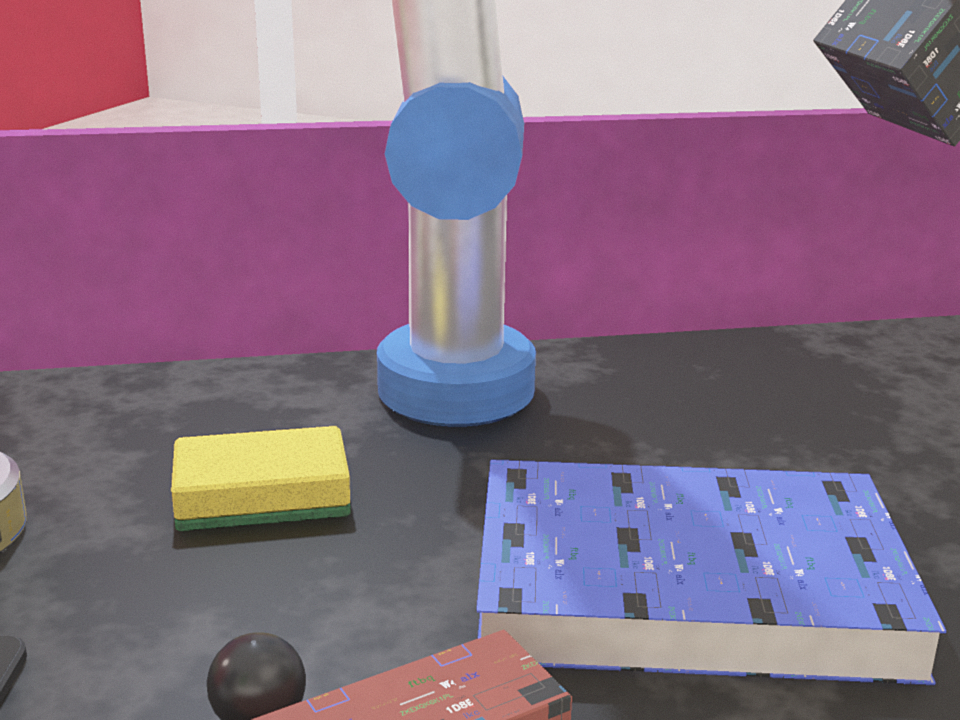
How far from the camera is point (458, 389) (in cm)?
73.2

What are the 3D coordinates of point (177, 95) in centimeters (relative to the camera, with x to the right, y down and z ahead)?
(-117.8, -103.0, 469.9)

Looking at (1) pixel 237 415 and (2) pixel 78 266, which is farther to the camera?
(2) pixel 78 266

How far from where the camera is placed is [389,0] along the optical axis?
13.829 feet

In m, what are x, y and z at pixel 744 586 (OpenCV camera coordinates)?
(0.119, 0.102, 0.543)

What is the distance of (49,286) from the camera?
3.177ft

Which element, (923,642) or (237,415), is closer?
(923,642)

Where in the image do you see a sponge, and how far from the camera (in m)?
(259,478), 0.632 m

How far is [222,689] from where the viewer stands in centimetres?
47.4

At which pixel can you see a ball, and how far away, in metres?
(255, 677), 0.472 metres

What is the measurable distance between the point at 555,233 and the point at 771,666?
560mm

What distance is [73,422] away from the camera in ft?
2.439

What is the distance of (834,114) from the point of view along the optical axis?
1.032 meters

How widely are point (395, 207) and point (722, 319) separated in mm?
318

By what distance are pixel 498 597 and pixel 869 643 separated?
0.161m

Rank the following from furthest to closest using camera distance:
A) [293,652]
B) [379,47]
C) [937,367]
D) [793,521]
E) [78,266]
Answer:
[379,47], [78,266], [937,367], [793,521], [293,652]

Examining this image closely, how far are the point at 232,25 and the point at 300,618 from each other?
4.241 m

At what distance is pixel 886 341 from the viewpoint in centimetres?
88.1

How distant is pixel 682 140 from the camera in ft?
3.336
